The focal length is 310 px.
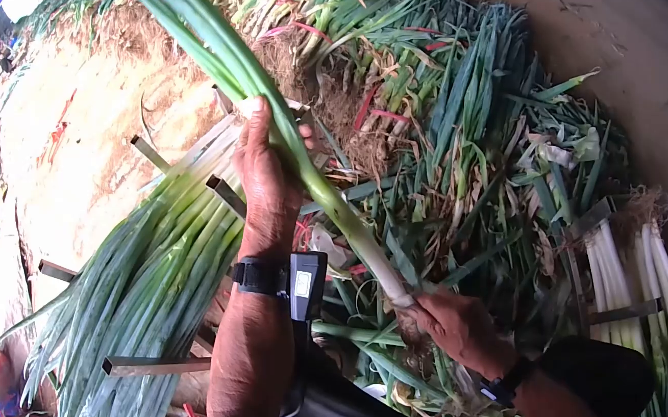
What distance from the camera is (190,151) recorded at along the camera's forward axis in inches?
28.58

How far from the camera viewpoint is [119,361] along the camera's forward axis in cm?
37.7

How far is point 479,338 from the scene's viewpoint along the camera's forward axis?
326mm

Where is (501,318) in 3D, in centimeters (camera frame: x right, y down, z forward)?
(45.0, 28.7, 71.7)

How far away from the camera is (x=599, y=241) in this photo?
53.6 centimetres

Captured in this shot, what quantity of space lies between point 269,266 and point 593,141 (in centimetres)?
94.9

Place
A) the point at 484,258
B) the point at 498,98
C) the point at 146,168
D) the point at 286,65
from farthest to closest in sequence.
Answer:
the point at 146,168
the point at 286,65
the point at 498,98
the point at 484,258

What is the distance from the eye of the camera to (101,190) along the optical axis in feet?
3.773

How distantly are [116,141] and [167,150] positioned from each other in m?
0.381

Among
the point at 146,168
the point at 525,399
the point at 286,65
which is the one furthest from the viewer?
the point at 146,168

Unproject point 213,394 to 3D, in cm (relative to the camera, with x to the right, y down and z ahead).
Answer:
(-12.6, 18.3, 25.8)

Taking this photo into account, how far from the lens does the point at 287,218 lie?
0.335 m

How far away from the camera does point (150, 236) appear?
636 mm

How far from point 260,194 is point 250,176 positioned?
0.022m

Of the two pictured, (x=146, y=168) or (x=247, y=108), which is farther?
(x=146, y=168)

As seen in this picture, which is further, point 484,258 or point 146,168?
point 146,168

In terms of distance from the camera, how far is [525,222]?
784 mm

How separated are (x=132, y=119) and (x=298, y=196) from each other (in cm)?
141.8

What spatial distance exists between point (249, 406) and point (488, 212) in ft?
2.511

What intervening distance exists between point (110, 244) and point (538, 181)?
1.093 metres

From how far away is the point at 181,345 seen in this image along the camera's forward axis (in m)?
0.557

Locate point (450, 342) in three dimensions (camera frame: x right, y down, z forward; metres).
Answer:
(0.145, 0.165, 0.345)
